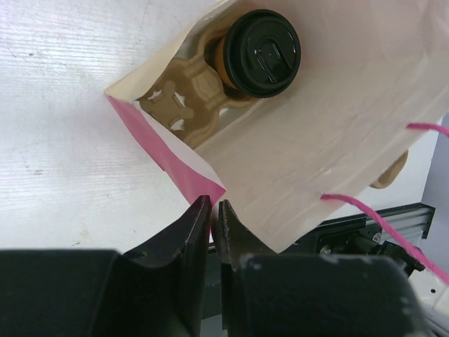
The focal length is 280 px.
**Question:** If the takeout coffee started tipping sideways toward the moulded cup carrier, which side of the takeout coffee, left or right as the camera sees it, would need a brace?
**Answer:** Left

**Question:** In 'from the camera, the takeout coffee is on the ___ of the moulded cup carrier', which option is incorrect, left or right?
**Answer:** Left

